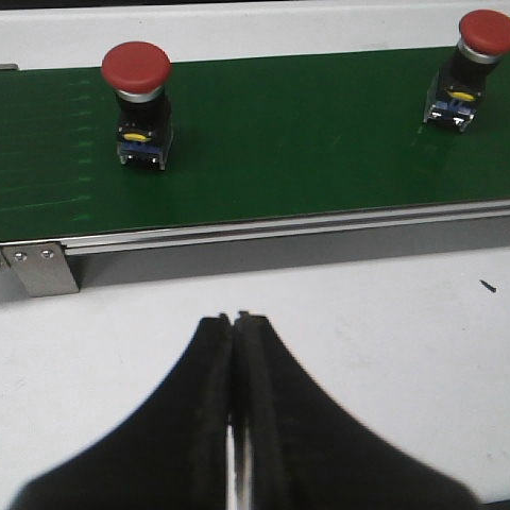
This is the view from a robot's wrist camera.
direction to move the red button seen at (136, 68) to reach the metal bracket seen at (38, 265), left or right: left
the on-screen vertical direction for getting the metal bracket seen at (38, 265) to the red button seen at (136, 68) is up
